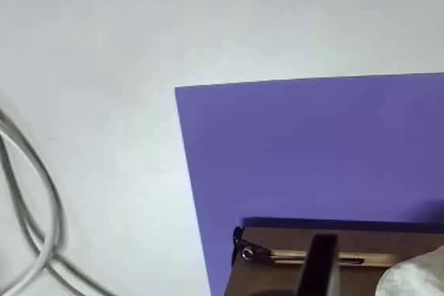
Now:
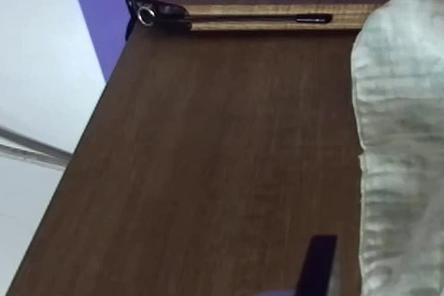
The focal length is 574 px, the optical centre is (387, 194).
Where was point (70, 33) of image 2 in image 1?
[190, 249]
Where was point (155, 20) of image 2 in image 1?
[252, 256]
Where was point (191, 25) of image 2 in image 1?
[275, 261]
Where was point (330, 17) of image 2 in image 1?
[363, 260]
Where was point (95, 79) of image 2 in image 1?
[203, 285]
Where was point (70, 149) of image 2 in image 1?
out of view
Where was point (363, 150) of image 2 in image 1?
out of view
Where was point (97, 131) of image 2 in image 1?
out of view
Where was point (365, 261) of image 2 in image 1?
out of view
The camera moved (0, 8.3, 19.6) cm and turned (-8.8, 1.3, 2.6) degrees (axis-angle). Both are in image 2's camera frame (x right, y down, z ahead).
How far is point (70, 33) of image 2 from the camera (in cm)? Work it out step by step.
Match in image 1: (190, 249)
Lens distortion: small
With the camera's turn undone = (190, 249) rotated by (8.8, -1.3, -2.6) degrees = (177, 170)
Disparity in y = 170 − 33 = 137 px
Pixels from centre = 170 − 194 = -24 px
Depth = (focal length × move down − pixels from centre × move ahead) / disparity = (574 × 8.3 − (-24) × 19.6) / 137 = (4764.2 − (-470.4)) / 137 = 5234.6 / 137 = 38.2 cm
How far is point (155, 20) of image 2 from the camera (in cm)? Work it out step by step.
Match in image 1: (252, 256)
Lens distortion: small
With the camera's turn undone = (252, 256) rotated by (8.8, -1.3, -2.6) degrees = (240, 174)
Disparity in y = 174 − 20 = 154 px
Pixels from centre = 174 − 194 = -20 px
Depth = (focal length × move down − pixels from centre × move ahead) / disparity = (574 × 8.3 − (-20) × 19.6) / 154 = (4764.2 − (-392)) / 154 = 5156.2 / 154 = 33.5 cm
